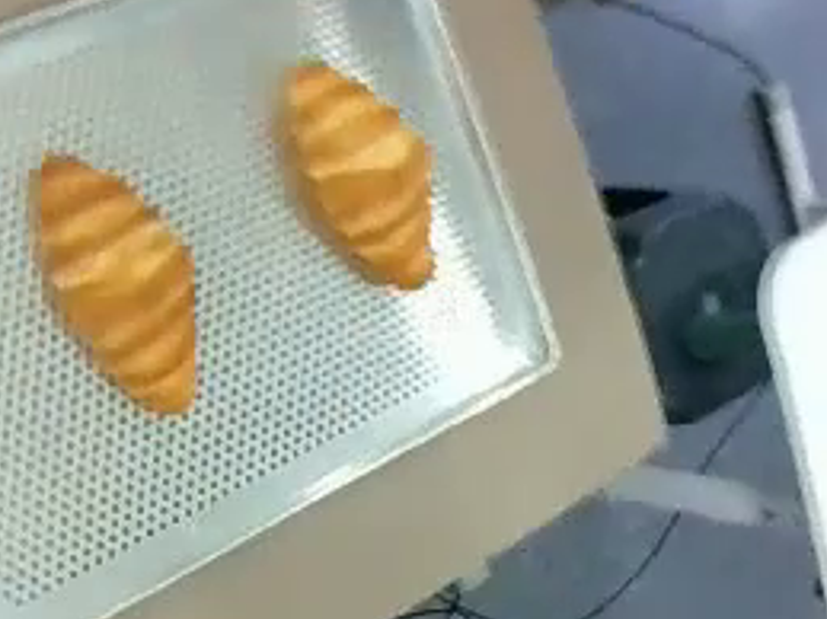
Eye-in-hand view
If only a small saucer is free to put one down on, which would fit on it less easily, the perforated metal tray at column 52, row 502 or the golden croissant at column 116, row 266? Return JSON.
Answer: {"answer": "the perforated metal tray"}
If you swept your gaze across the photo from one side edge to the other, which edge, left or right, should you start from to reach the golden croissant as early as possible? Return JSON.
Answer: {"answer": "left"}
